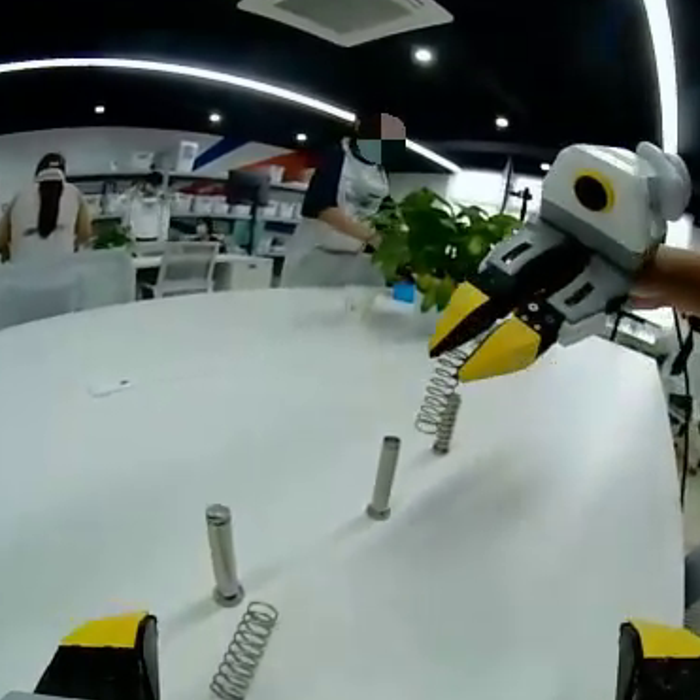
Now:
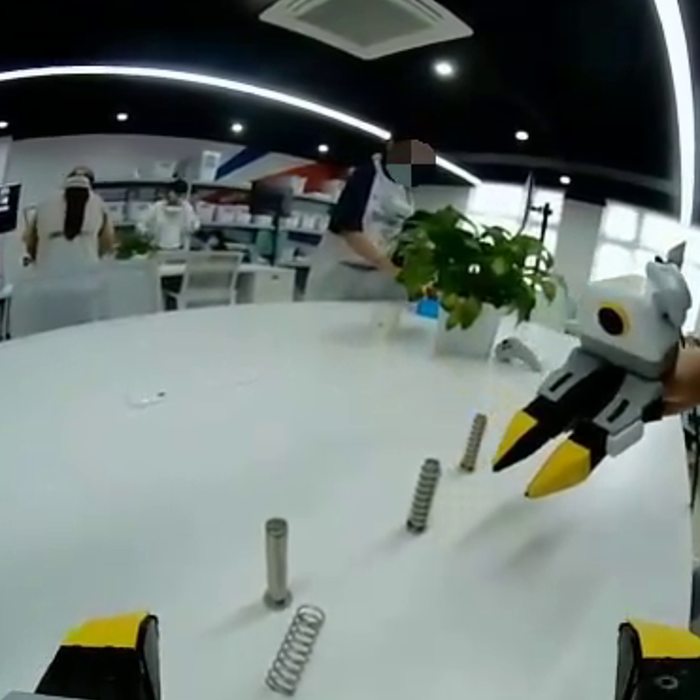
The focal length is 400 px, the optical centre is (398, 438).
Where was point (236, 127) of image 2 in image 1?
[213, 117]
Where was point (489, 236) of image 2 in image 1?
[465, 216]
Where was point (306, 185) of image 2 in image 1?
[284, 175]
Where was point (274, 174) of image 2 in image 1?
[251, 164]
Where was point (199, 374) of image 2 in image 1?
[164, 361]
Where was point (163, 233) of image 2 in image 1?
[140, 224]
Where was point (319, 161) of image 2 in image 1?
[297, 150]
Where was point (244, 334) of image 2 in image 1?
[214, 321]
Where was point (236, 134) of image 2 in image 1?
[214, 125]
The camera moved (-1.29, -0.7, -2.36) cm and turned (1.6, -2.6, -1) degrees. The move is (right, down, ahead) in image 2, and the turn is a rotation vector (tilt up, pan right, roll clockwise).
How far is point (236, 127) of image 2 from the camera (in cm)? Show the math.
Same point in image 1: (213, 117)
Lens distortion: too large to triangulate
Estimated depth ≈ 364.4 cm
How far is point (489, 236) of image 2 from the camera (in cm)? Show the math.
Same point in image 1: (465, 216)
Lens distortion: too large to triangulate
Estimated depth ≈ 78.6 cm
